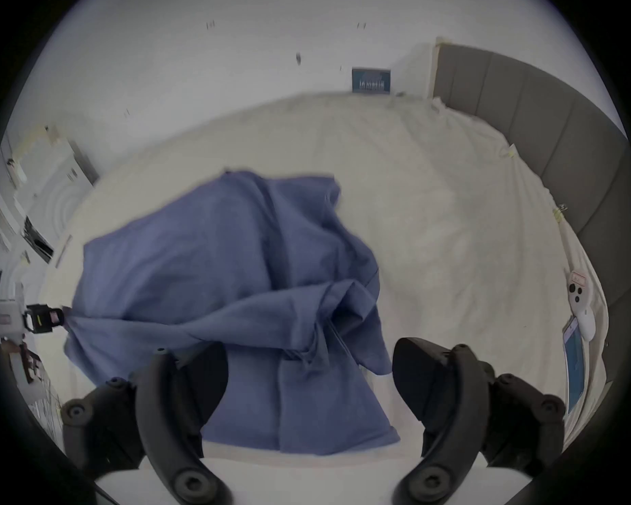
Q: Can you estimate how far the surface at 345,368 is from the surface at 342,121 (centimeters)?
A: around 47.1 centimeters
Q: Can you estimate how far the surface at 242,222 is from the surface at 434,382 (centimeters)?
A: around 25.1 centimeters
Q: Can you estimate how far the surface at 241,271 is from the surface at 400,365 (centimeters)?
A: around 20.7 centimeters
Q: Give me the range from the camera to the surface at 342,121. I need it in centimeters.
A: around 38.1 centimeters
Q: The surface at 345,368 vs the surface at 242,222, which is nearer the lens?
A: the surface at 345,368
Q: Has the surface at 241,271 got more than 50 centimeters of space between it and the camera? Write 1 for yes and 0 for no.
A: 0
